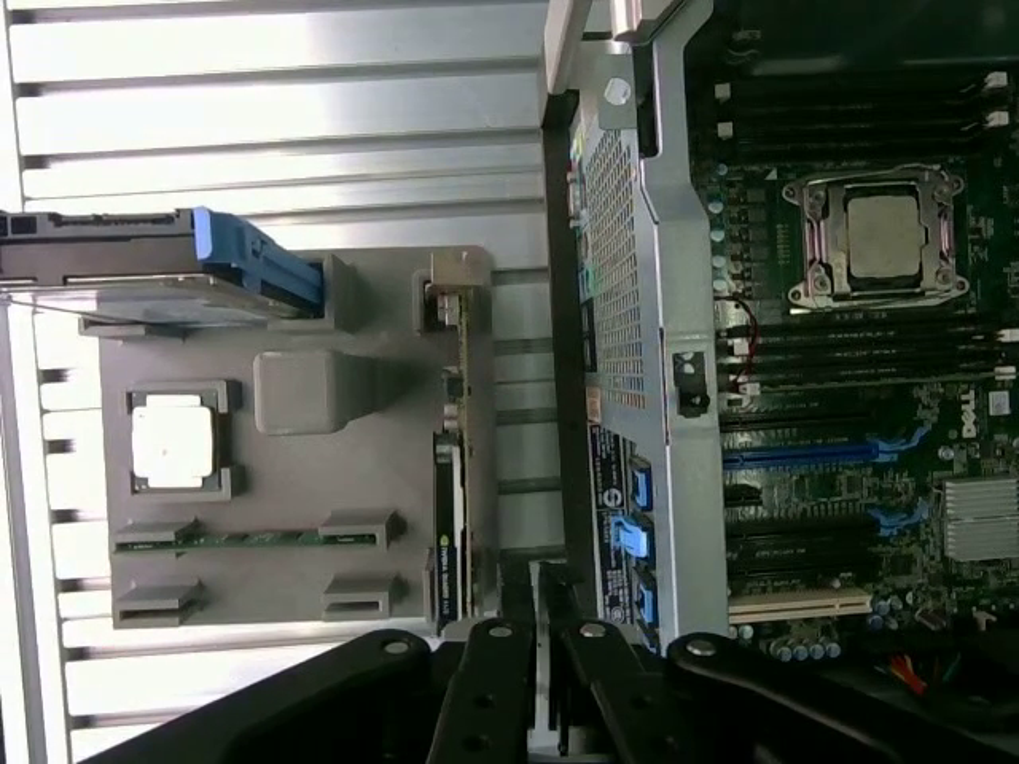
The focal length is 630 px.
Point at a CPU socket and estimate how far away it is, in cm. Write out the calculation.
Location: (879, 237)
Edge pixels: (804, 243), (952, 233)
Apparent size = sqrt((952 - 804)^2 + (243 - 233)^2) = 148 px
Actual size: about 8.3 cm
Distance = focal length * actual size / apparent size = 630 * 8.3 / 148 = 35.3 cm
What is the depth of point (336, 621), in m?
0.33
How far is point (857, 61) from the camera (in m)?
0.33
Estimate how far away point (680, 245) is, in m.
0.19
